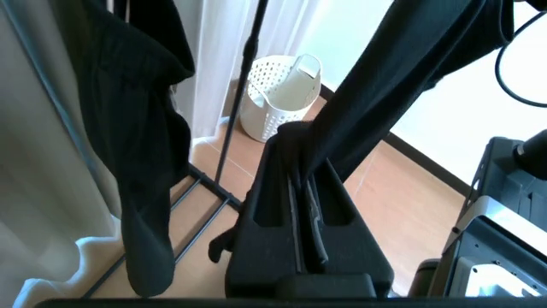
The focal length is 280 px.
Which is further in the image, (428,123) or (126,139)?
(428,123)

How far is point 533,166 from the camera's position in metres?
0.530

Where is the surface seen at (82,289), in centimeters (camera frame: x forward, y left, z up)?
(101.4, 70.0, -50.4)

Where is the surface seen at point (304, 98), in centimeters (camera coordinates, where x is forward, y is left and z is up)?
(167.6, -20.3, 33.4)

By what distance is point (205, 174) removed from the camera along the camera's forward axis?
4.353 ft

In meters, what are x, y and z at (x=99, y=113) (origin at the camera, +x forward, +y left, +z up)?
(0.212, 0.132, 0.031)

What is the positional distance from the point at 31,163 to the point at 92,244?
61.6 centimetres

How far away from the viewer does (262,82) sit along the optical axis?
5.165 feet

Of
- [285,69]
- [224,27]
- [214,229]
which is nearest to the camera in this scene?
[224,27]

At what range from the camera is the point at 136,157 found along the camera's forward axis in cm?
23.3

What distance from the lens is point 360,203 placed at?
151.1cm

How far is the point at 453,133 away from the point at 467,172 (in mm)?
306

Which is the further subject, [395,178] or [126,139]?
[395,178]

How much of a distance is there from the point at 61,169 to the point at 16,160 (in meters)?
0.107

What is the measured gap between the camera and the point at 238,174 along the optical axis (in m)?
1.427

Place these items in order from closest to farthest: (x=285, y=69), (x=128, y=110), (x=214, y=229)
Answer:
(x=128, y=110) < (x=214, y=229) < (x=285, y=69)

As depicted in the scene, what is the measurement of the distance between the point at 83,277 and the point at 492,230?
1.272 meters

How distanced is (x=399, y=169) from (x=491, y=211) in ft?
4.276

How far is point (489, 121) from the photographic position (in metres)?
1.425

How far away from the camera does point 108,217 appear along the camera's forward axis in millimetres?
1043

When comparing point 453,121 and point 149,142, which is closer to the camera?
point 149,142

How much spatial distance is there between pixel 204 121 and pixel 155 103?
107.7cm

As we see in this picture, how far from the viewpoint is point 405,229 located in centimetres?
149.6
